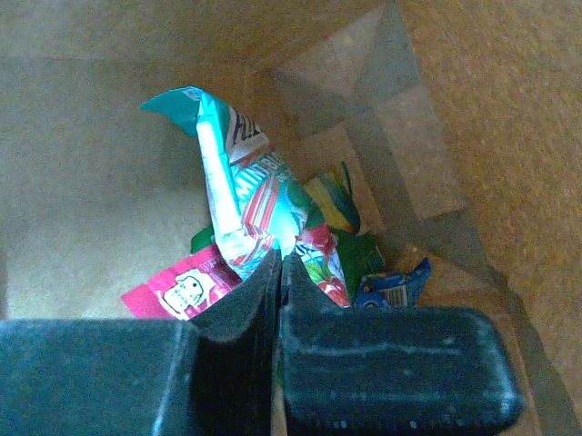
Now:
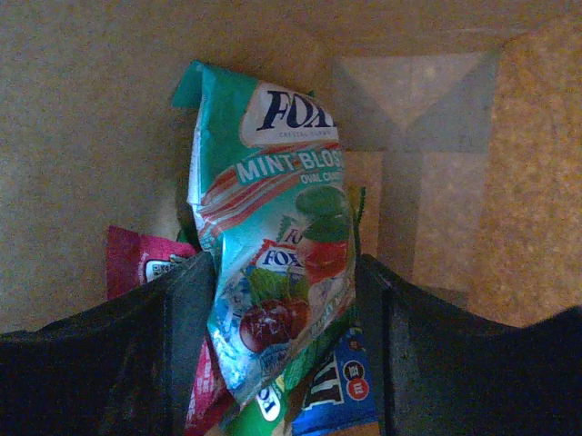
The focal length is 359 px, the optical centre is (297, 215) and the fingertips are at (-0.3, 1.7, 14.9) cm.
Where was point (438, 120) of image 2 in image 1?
[373, 75]
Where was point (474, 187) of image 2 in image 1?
[427, 114]
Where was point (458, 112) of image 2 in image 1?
[385, 60]
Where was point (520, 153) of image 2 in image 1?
[441, 69]
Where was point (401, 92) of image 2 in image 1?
[333, 67]
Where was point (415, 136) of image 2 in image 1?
[361, 97]
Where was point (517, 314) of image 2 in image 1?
[503, 205]
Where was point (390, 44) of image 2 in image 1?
[299, 36]
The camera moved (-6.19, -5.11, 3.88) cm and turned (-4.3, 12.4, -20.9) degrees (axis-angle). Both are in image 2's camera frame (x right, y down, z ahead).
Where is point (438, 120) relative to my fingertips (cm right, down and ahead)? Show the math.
In image 1: (373, 75)
Lens distortion: small
Corrected for the turn = (373, 75) rotated by (4.3, -12.4, 20.9) degrees = (346, 72)
Parallax in x = 346 - 438 = -92 px
Pixels from centre = 346 - 297 = 49 px
Depth = (focal length * move right - pixels from centre * move ahead) / parallax = (359 * (-6.19) - 49 * 3.88) / (-92) = (-2222.21 - 190.12) / (-92) = -2412.33 / (-92) = 26.2 cm
Right of the camera = (x - centre x) * depth / focal length = (438 - 297) * 26.2 / 359 = 10.3 cm
Down from the camera = (y - centre y) * depth / focal length = (120 - 215) * 26.2 / 359 = -6.9 cm
Offset = (right, down, depth) - fingertips = (10.3, -6.9, 26.2) - (-0.3, 1.7, 14.9) = (10.6, -8.6, 11.3) cm
Between the fingers? no
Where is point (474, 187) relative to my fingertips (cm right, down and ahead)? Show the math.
In image 1: (427, 114)
Lens distortion: small
Corrected for the turn = (427, 114) rotated by (4.3, -12.4, 20.9) degrees = (378, 130)
Parallax in x = 378 - 474 = -96 px
Pixels from centre = 378 - 297 = 81 px
Depth = (focal length * move right - pixels from centre * move ahead) / parallax = (359 * (-6.19) - 81 * 3.88) / (-96) = (-2222.21 - 314.28) / (-96) = -2536.49 / (-96) = 26.4 cm
Right of the camera = (x - centre x) * depth / focal length = (474 - 297) * 26.4 / 359 = 13.0 cm
Down from the camera = (y - centre y) * depth / focal length = (187 - 215) * 26.4 / 359 = -2.1 cm
Offset = (right, down, depth) - fingertips = (13.0, -2.1, 26.4) - (-0.3, 1.7, 14.9) = (13.3, -3.8, 11.5) cm
Between the fingers? no
